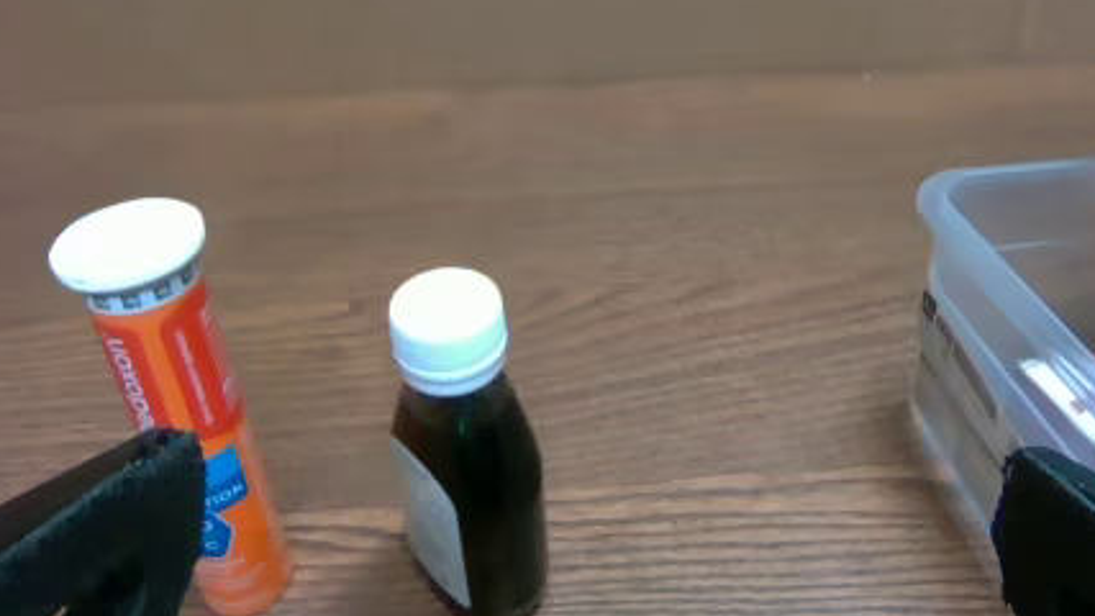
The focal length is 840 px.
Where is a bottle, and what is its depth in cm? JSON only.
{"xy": [460, 435], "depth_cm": 21.9}
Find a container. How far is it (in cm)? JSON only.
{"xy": [124, 257], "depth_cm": 19.5}
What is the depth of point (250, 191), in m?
0.487
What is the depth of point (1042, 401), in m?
0.239
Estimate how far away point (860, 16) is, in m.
0.617
